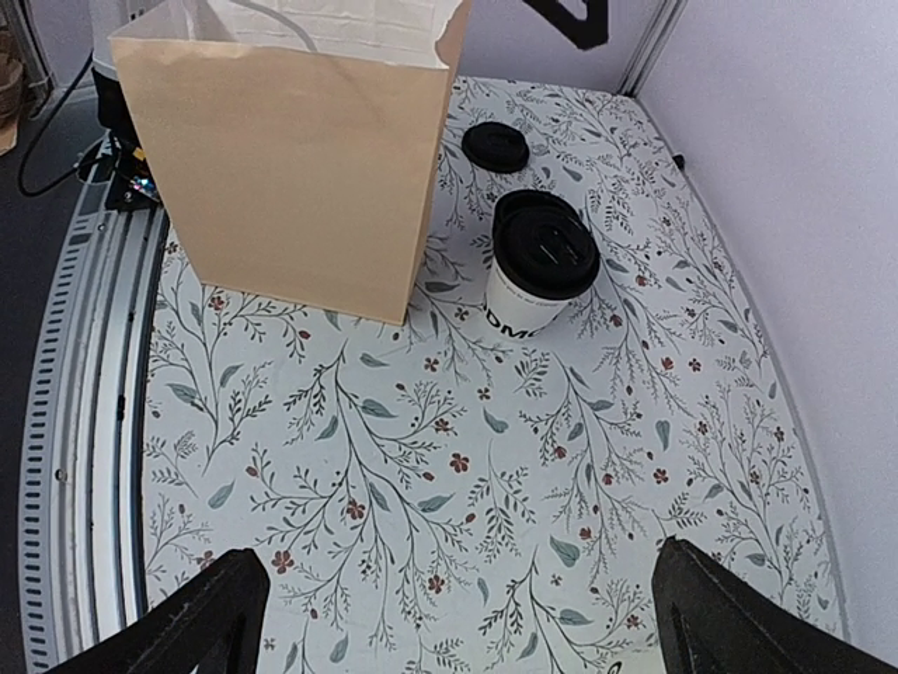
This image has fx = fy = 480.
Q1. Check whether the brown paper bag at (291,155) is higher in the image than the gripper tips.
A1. yes

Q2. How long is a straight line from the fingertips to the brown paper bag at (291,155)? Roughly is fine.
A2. 260 millimeters

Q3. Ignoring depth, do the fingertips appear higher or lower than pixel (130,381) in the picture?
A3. lower

